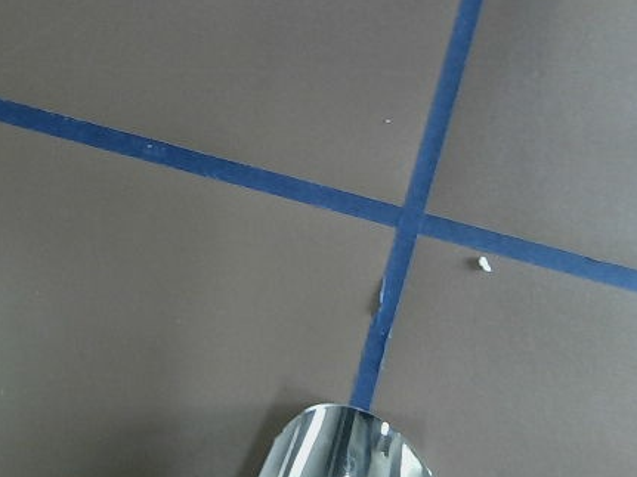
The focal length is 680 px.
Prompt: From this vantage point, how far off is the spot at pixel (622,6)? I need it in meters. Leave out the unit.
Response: 0.320

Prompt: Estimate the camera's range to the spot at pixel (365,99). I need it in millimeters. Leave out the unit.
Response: 310

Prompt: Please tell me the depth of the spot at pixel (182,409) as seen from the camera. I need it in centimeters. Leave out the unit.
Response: 30.9

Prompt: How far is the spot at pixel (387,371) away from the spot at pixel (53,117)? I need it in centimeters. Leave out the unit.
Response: 18.9

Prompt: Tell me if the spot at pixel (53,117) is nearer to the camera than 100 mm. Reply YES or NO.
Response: NO

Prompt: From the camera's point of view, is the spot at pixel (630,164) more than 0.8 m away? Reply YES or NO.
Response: NO

